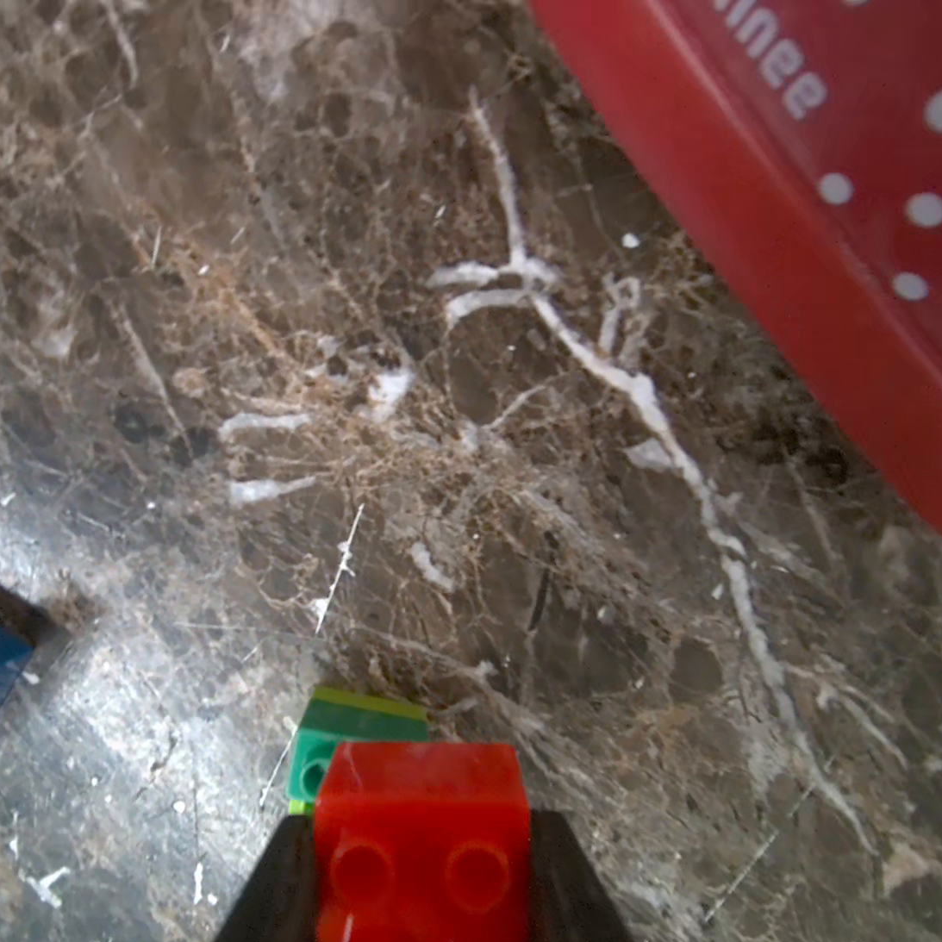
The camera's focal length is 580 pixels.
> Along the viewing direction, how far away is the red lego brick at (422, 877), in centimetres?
Around 8.2 cm.
